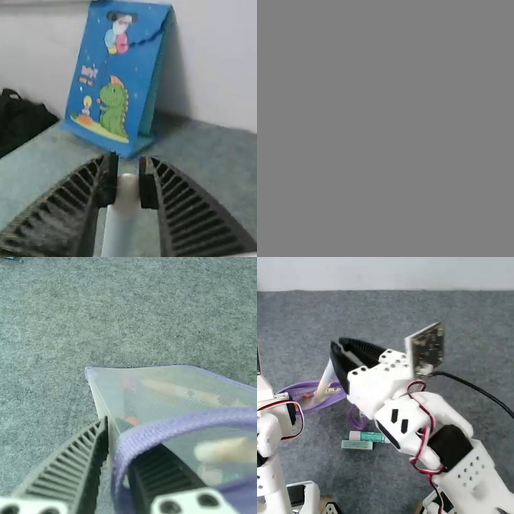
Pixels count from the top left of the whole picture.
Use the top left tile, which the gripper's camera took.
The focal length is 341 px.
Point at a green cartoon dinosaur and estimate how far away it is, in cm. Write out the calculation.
Position in the image: (113, 110)
Endpoints: (113, 76), (113, 133)
Size in pixels = 133 − 76 = 57 px
Actual size ≈ 9.8 cm
Distance = focal length × actual size / size in pixels = 341 × 9.8 / 57 = 58.6 cm
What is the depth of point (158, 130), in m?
0.613
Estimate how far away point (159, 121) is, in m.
0.638
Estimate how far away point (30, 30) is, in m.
0.857
